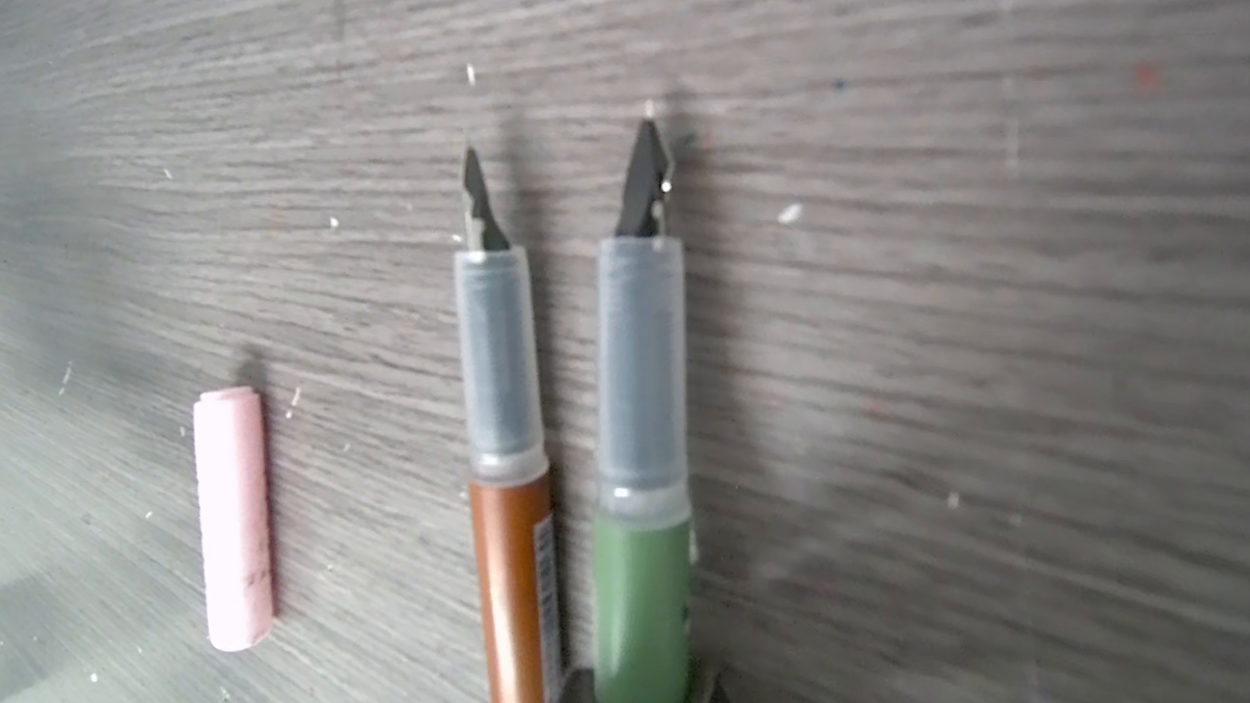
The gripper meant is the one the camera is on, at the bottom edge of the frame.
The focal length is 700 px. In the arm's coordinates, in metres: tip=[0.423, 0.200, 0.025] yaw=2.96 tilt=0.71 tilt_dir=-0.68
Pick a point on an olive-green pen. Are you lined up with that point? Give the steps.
Olive-green pen: pixel (639, 582)
Where the gripper would land if lowered straight down: (665, 674)
Error right in the image ≈ 0.007 m (measured in the arm's xy plane; from this camera angle, the point appears left of the landing spot)
Error up in the image ≈ 0.023 m
Image right, in the arm's axes = (cos(yaw), sin(yaw)) = (cos(2.96), sin(2.96)) = (-0.984, 0.181)
Image up, in the arm's axes = (-sin(yaw), cos(yaw)) = (-0.181, -0.984)
Move = error right × image right + error up × image up = 0.007 × (-0.984, 0.181) + 0.023 × (-0.181, -0.984) = (-0.011, -0.021) m
Goal = tip + move = (0.423, 0.200) + (-0.011, -0.021) = (0.412, 0.179) m
Distance to move = √((-0.011)² + (-0.021)²) = 0.024 m
Lined up (within 0.02 m)? 0.024 ≥ 0.02, so no
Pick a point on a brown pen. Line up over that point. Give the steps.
Brown pen: pixel (515, 559)
Where the gripper would land if lowered straight down: (665, 674)
Error right in the image ≈ -0.019 m
Error up in the image ≈ 0.015 m
Image right, in the arm's axes = (cos(yaw), sin(yaw)) = (cos(2.96), sin(2.96)) = (-0.984, 0.181)
Image up, in the arm's axes = (-sin(yaw), cos(yaw)) = (-0.181, -0.984)
Move = error right × image right + error up × image up = -0.019 × (-0.984, 0.181) + 0.015 × (-0.181, -0.984) = (0.016, -0.018) m
Goal = tip + move = (0.423, 0.200) + (0.016, -0.018) = (0.439, 0.182) m
Distance to move = √(0.016² + (-0.018)²) = 0.024 m
Lined up to begin with (within 0.02 m)? 0.024 ≥ 0.02, so no
